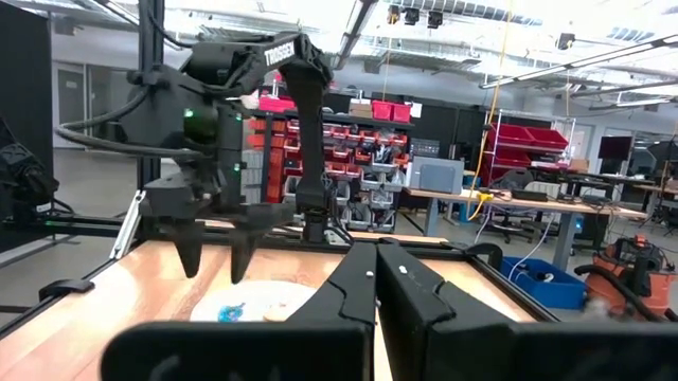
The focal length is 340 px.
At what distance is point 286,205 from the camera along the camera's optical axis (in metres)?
0.39

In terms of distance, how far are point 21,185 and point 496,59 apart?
4.90 metres

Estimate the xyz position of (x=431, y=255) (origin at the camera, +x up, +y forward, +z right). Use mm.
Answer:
(-144, 763, 204)

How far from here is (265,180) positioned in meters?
2.42

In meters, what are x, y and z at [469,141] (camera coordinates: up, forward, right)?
(0.583, 3.992, 1.513)

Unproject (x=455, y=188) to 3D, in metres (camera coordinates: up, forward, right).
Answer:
(0.014, 2.169, 0.727)

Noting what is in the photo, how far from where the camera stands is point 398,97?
448.2 centimetres

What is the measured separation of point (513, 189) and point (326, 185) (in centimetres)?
204.2

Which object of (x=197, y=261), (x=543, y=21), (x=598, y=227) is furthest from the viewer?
(x=543, y=21)

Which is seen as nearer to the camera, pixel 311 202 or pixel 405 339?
pixel 405 339

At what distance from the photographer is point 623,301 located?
6.558 feet

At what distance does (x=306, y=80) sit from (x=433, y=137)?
356.9 cm

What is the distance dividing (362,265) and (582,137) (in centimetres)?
549.9

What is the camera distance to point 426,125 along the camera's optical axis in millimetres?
3977

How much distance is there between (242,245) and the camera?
38.4 cm

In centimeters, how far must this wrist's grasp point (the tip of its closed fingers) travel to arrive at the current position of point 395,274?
3.2

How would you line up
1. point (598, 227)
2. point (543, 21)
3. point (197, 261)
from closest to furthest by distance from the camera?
point (197, 261) → point (598, 227) → point (543, 21)

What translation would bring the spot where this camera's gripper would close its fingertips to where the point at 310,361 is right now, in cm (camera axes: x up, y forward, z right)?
(0.1, -7.5, -1.4)

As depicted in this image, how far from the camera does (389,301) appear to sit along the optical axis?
0.265ft

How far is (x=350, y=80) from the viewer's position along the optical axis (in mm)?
4554

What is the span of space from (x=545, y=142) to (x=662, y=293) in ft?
6.31

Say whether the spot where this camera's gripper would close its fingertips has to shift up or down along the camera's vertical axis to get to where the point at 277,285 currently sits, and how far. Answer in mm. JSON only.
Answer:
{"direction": "down", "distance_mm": 132}

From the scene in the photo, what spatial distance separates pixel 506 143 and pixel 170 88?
3703 mm

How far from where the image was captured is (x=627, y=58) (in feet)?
13.55

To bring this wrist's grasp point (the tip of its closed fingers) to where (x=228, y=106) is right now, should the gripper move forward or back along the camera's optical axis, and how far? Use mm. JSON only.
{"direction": "forward", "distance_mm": 255}

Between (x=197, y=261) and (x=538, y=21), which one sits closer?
(x=197, y=261)
